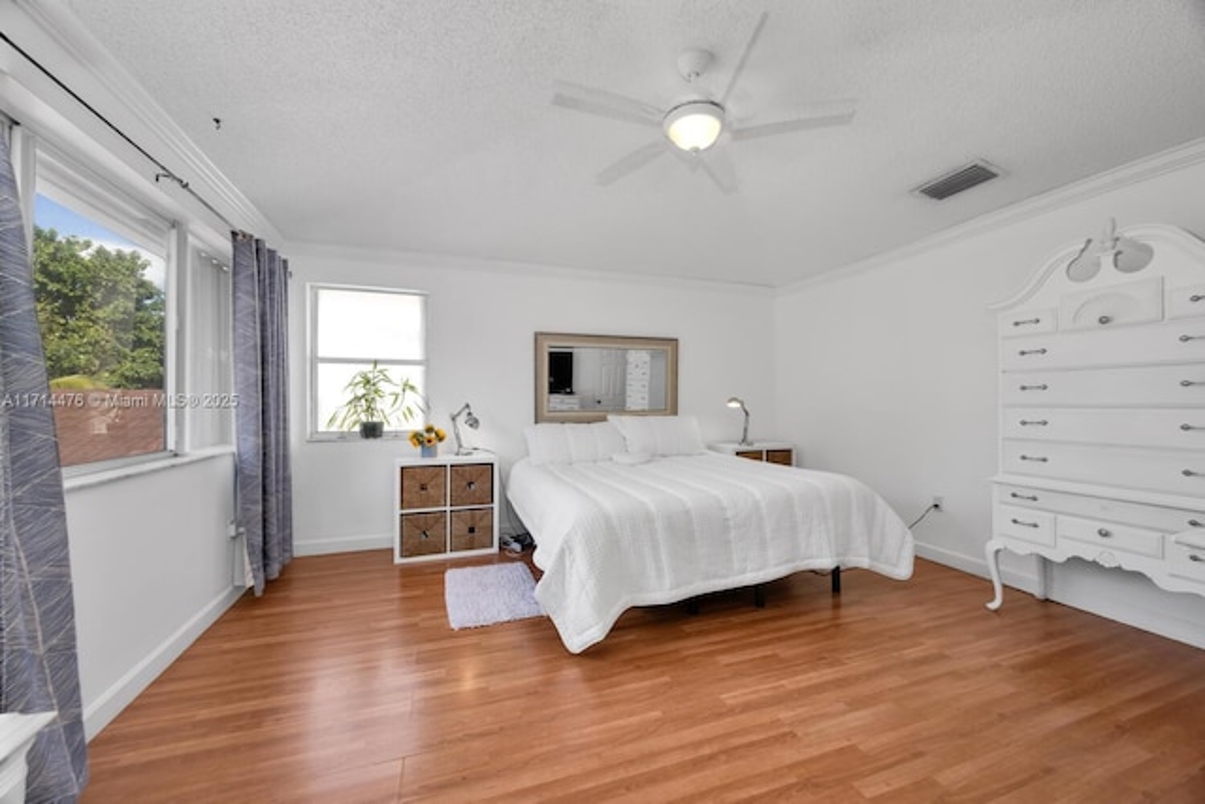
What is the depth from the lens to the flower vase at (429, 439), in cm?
374.0
